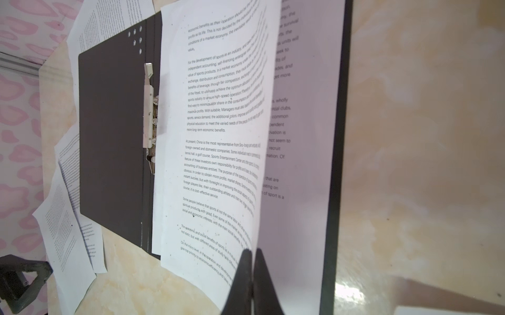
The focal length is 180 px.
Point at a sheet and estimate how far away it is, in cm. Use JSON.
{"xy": [67, 147], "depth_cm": 40.9}
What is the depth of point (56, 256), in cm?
46.1
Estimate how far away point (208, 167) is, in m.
0.191
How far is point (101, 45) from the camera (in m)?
0.313
